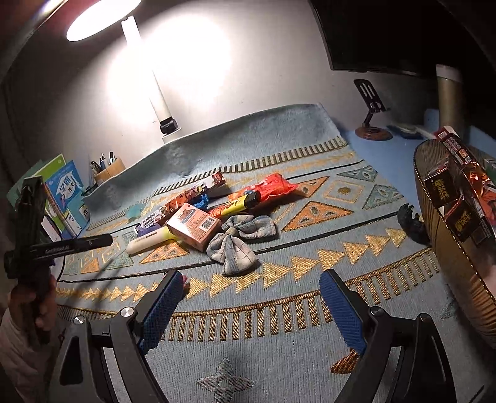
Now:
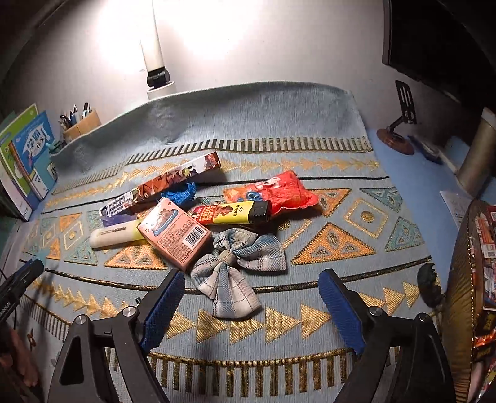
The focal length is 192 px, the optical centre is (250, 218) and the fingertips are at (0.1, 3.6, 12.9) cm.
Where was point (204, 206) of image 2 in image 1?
[214, 208]
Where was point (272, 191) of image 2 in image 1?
[261, 187]
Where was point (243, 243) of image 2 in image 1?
[242, 221]
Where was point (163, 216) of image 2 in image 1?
[185, 213]
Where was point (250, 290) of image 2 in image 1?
[249, 250]
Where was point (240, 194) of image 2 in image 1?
[239, 194]
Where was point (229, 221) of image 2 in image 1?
[232, 211]
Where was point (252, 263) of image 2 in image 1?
[250, 234]
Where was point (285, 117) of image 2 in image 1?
[271, 138]
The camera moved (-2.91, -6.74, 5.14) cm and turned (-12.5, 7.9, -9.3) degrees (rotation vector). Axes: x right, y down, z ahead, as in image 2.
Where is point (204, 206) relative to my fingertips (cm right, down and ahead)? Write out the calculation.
In image 1: (214, 208)
Lens distortion: small
Corrected for the turn = (214, 208) rotated by (12.5, -7.9, 9.3) degrees = (189, 155)
Parallax in y = 155 - 206 = -51 px
Pixels from centre = 155 - 218 = -63 px
Depth = (focal length * move down - pixels from centre * move ahead) / parallax = (192 * (-6.74) - (-63) * 5.14) / (-51) = (-1294.08 - (-323.82)) / (-51) = -970.26 / (-51) = 19.0 cm
Right of the camera = (x - centre x) * depth / focal length = (204 - 250) * 19.0 / 192 = -4.6 cm
Down from the camera = (y - centre y) * depth / focal length = (206 - 218) * 19.0 / 192 = -1.2 cm
Offset = (right, down, depth) - fingertips = (-4.6, -1.2, 19.0) - (0.1, 3.6, 12.9) = (-4.7, -4.8, 6.1) cm
If I closed now, would that point be between the fingertips? no
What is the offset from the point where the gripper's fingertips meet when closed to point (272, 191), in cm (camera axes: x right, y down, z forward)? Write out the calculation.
In image 1: (261, 187)
Lens distortion: small
Corrected for the turn = (261, 187) rotated by (12.5, -7.9, 9.3) degrees = (243, 142)
Parallax in y = 142 - 191 = -49 px
Pixels from centre = 142 - 218 = -76 px
Depth = (focal length * move down - pixels from centre * move ahead) / parallax = (192 * (-6.74) - (-76) * 5.14) / (-49) = (-1294.08 - (-390.64)) / (-49) = -903.44 / (-49) = 18.4 cm
Right of the camera = (x - centre x) * depth / focal length = (272 - 250) * 18.4 / 192 = 2.1 cm
Down from the camera = (y - centre y) * depth / focal length = (191 - 218) * 18.4 / 192 = -2.6 cm
Offset = (right, down, depth) - fingertips = (2.1, -2.6, 18.4) - (0.1, 3.6, 12.9) = (2.0, -6.2, 5.5) cm
If I closed now, would that point be between the fingertips? no
